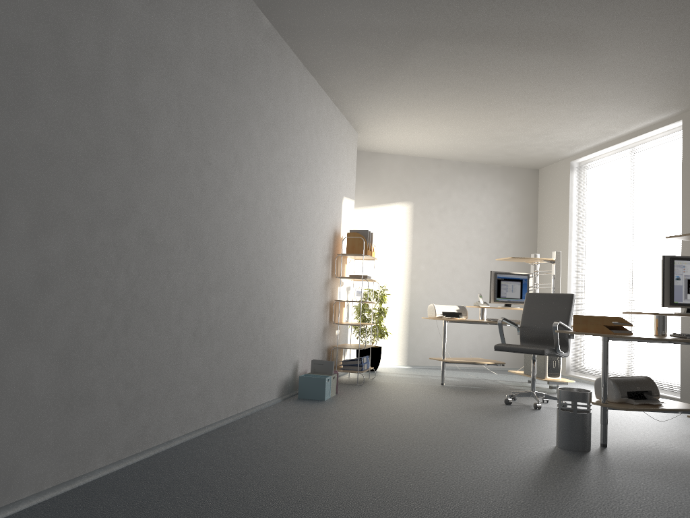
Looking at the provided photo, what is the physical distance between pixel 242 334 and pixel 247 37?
6.94ft

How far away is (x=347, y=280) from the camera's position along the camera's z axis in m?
7.24

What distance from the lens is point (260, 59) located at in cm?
448

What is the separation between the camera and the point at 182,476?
282 centimetres

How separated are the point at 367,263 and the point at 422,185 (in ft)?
4.55

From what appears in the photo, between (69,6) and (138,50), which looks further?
(138,50)

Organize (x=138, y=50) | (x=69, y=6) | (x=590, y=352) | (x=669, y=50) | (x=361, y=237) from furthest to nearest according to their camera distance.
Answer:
(x=590, y=352), (x=361, y=237), (x=669, y=50), (x=138, y=50), (x=69, y=6)

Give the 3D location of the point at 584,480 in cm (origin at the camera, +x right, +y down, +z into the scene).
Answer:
(124, 114, 308)

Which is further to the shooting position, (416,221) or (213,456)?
(416,221)

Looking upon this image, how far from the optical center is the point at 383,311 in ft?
25.6

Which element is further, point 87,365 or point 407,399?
point 407,399

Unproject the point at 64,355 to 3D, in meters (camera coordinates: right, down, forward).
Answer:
(-1.19, 0.41, 2.53)

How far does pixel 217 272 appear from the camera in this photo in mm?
3891

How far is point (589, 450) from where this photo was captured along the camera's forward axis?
3757 mm

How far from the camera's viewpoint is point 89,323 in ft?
8.81

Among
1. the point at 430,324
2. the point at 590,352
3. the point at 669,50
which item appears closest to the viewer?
the point at 669,50

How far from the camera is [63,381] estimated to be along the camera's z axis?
2537mm

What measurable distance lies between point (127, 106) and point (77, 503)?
180 cm

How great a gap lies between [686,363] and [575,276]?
7.25 ft

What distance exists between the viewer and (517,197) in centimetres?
886

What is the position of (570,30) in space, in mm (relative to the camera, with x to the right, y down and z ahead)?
(1705, -1731, 4521)

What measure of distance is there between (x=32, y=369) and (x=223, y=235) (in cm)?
176

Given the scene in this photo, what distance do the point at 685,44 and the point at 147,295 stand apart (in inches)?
173
